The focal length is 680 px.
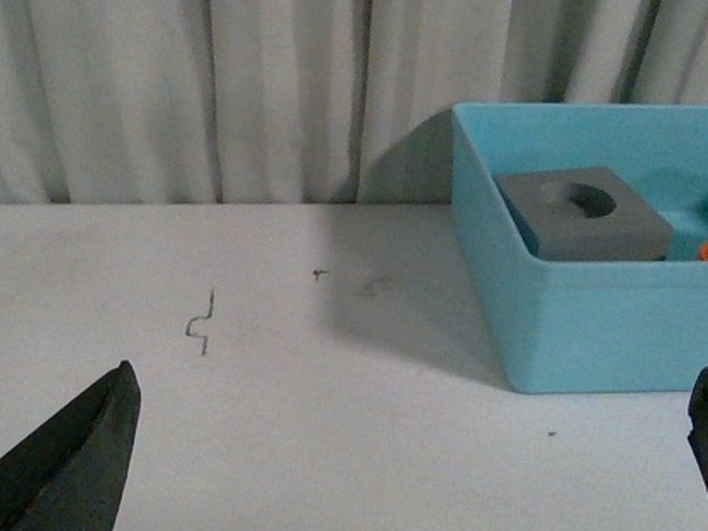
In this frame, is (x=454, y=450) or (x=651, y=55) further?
(x=651, y=55)

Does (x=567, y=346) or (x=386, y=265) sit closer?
(x=567, y=346)

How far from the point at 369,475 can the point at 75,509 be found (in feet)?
1.006

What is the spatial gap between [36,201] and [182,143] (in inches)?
5.87

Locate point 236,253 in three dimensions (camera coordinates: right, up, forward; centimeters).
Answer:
(-9.5, 1.0, 54.7)

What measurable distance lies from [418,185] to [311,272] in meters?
0.140

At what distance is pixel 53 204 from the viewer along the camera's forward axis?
60.3 centimetres

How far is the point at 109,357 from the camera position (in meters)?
0.445

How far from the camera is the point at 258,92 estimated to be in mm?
535

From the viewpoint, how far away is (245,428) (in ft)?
1.304

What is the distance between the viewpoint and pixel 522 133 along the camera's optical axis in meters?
0.564

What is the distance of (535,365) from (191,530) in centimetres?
21.3

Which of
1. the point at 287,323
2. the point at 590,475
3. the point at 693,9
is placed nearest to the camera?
the point at 590,475

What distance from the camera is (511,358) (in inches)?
16.46

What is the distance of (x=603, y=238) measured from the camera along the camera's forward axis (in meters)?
0.427

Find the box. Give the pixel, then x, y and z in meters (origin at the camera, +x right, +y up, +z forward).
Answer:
[647,316], at (0.165, -0.028, 0.385)

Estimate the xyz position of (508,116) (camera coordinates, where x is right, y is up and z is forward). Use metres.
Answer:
(0.127, 0.123, 0.554)

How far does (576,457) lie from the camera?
38.8 cm
